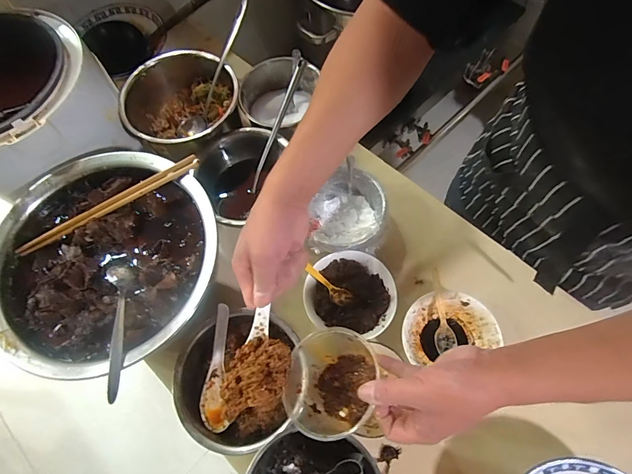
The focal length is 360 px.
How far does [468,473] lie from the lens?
480 millimetres

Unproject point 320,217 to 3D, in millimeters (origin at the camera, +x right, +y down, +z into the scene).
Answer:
(7, -33, 619)

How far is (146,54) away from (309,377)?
66.1 centimetres

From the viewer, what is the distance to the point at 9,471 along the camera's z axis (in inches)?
42.88

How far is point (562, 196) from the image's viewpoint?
427mm

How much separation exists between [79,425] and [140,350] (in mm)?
1034

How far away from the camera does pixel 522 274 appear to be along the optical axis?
58.2 cm

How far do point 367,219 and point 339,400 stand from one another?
0.937ft

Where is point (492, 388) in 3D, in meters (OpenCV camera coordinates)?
(0.148, 0.127, 0.305)

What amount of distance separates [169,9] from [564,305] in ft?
3.240

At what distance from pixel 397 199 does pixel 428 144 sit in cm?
64.2

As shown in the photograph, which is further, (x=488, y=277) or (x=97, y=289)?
(x=488, y=277)

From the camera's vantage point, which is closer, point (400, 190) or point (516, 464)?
point (516, 464)

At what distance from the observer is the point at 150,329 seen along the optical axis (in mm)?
430

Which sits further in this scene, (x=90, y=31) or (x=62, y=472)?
(x=62, y=472)

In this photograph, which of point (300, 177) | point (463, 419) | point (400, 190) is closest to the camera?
point (463, 419)

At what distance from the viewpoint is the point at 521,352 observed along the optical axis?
328 millimetres

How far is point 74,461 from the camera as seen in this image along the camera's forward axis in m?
1.130

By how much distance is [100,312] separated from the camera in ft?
1.443

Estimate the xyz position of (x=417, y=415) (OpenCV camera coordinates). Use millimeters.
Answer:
(95, 168, 341)

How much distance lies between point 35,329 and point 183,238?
0.666ft

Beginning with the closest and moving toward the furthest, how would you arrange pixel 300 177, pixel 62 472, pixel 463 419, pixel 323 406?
pixel 463 419, pixel 300 177, pixel 323 406, pixel 62 472

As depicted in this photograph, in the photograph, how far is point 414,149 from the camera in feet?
3.856
